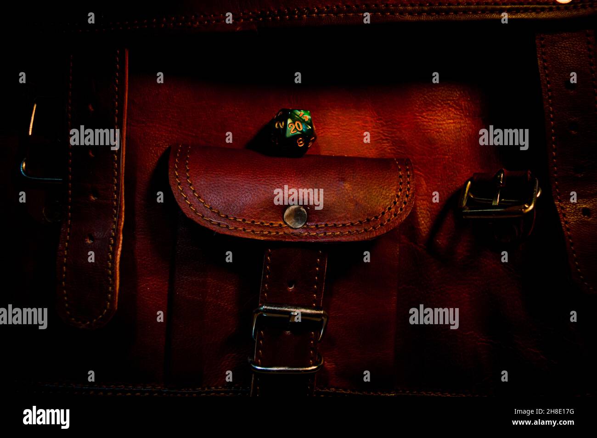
Question: Can you estimate how wide the green 20-sided die actually is? Use inches. Number only.
Answer: 0.9

Question: For the silver buckle at (289, 316), is its width over 2 inches? Reply YES or NO.
Answer: NO

Question: How far does the curved pocket flap extend at its longest? Use inches. Number only.
Answer: 4.3

